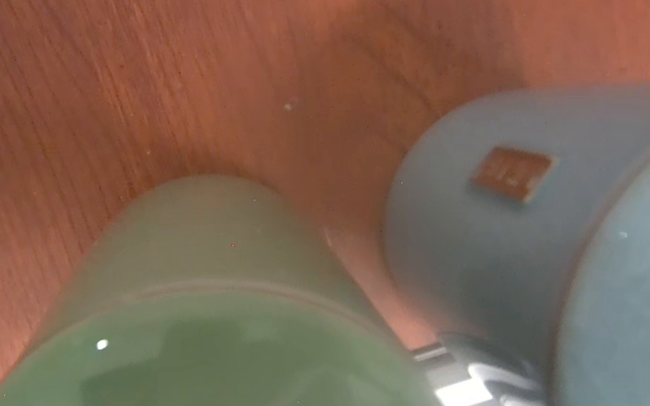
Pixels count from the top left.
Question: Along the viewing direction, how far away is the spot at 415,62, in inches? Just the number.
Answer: 6.3

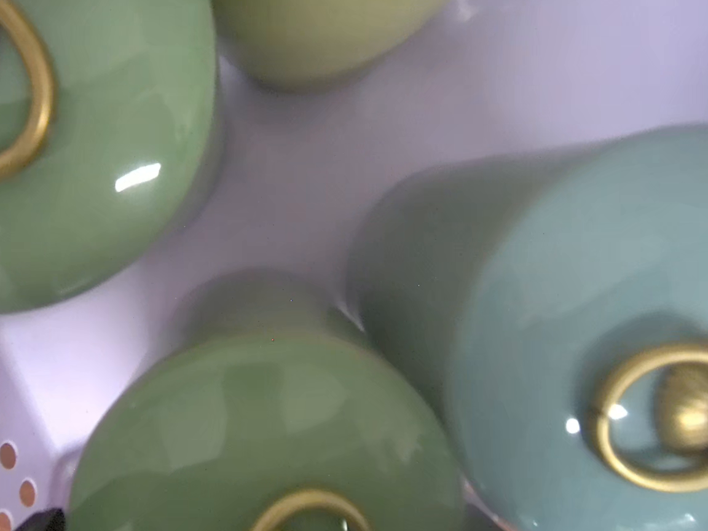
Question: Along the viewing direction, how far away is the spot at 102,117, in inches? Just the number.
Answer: 2.3

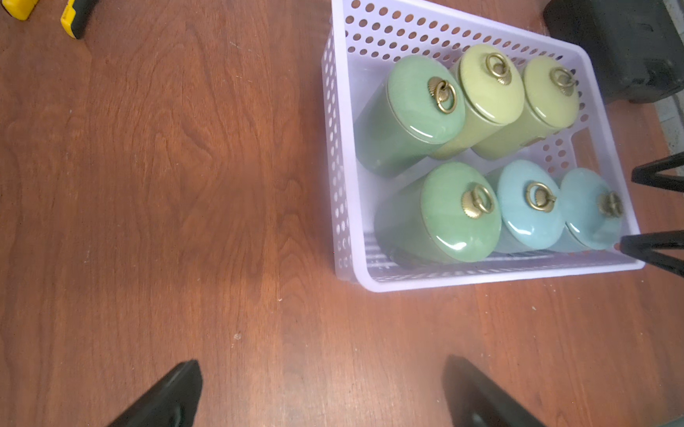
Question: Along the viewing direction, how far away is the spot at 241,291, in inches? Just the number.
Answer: 9.0

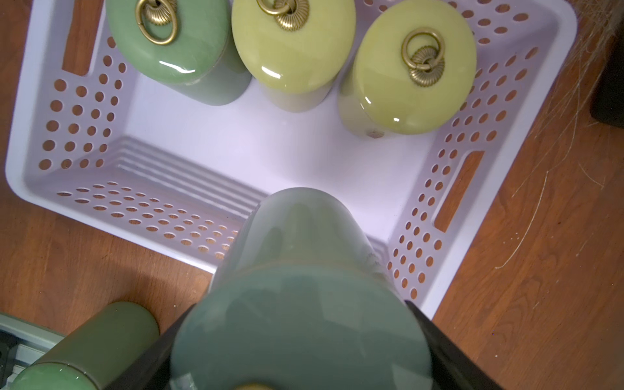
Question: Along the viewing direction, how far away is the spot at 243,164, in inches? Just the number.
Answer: 9.4

